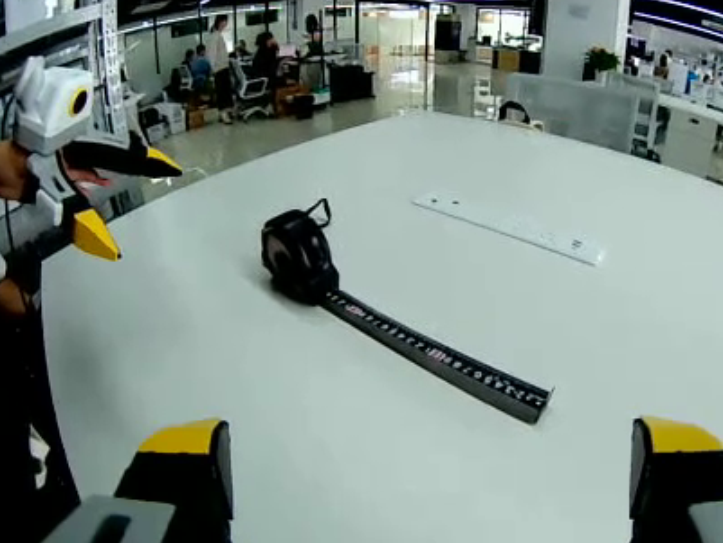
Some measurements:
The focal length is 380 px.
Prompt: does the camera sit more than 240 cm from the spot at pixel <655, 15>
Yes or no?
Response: yes

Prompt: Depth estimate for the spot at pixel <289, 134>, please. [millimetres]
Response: 3735 mm

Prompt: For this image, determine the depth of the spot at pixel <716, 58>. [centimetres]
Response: 330.3 cm

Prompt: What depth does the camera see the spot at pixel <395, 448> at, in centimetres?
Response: 25.8 cm

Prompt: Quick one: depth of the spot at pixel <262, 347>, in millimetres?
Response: 356 mm

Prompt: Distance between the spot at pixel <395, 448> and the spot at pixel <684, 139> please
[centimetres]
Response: 320.4 cm

